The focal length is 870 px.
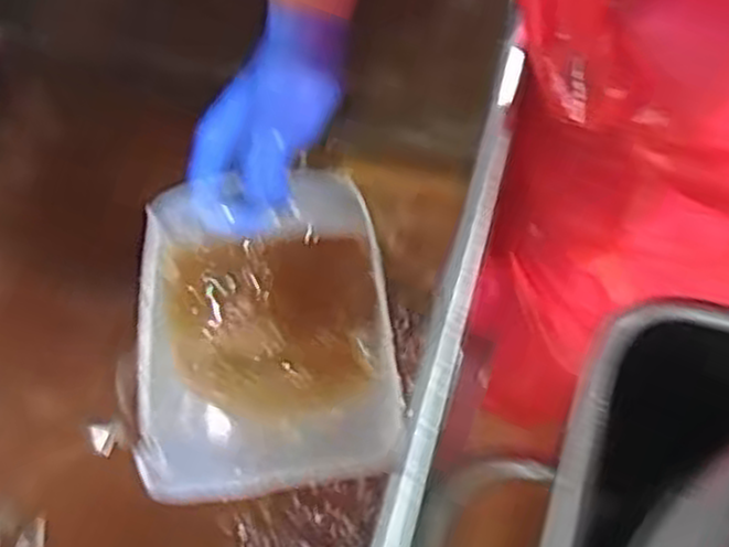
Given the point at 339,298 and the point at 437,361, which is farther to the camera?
the point at 339,298

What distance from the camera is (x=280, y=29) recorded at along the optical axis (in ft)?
1.749

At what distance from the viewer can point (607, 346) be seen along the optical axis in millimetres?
541

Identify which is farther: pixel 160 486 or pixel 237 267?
pixel 237 267

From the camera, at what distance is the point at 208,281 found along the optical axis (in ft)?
1.879

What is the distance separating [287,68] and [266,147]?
0.165 feet

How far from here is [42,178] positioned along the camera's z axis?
3.780ft

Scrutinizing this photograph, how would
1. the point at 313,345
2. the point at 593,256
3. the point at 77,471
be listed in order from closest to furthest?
the point at 313,345
the point at 593,256
the point at 77,471

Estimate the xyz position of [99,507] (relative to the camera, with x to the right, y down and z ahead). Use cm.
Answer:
(-30.5, 27.0, 101.5)

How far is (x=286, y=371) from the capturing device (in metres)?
0.569

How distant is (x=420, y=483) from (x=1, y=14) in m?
0.833

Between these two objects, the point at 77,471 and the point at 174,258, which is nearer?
the point at 174,258

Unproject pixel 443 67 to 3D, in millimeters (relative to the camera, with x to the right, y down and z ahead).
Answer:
(97, -251, 1057)

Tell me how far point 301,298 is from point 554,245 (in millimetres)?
262

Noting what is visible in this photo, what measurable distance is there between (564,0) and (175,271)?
29.4 centimetres

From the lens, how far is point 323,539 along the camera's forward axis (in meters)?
0.914

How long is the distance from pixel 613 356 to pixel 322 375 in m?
0.186

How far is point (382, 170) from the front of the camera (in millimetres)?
1032

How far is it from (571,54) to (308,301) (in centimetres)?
23.8

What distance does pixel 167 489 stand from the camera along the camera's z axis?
1.546 feet

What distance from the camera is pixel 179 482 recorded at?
0.476 m

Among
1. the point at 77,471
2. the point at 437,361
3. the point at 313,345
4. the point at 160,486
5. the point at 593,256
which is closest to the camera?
the point at 160,486

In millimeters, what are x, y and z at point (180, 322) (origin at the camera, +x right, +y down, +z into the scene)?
(-121, 32, 578)
